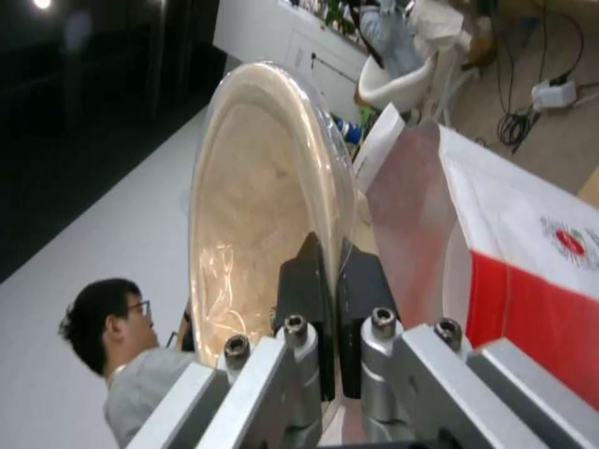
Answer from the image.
How much greater is the camera distance to point <102, 192> than to point <281, 223>? Answer in a sentence.
It's 3.63 m farther away.
Point <565, 233> is it farther from camera than point <73, 114>?
nope
How far does point <65, 176> lie from the point of view of this shot? Answer in a sentence.
It's 3.73 m away.
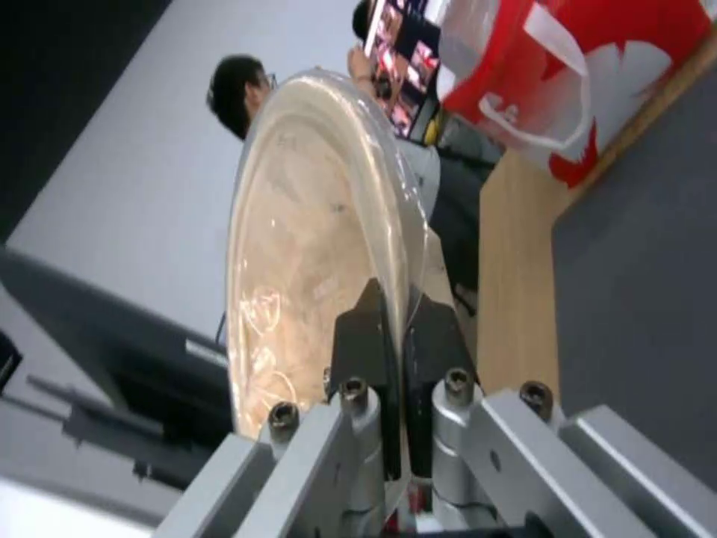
How much greater is the camera distance to point <45, 187> than to point <244, 279>? Answer in a sentence.
It's 2.75 m farther away.
Point <36, 198> is it farther from camera than point <665, 119>?
yep
How far does point <137, 185> lie from the point of view of this shot? Answer in a sentence.
It's 3.17 m away.
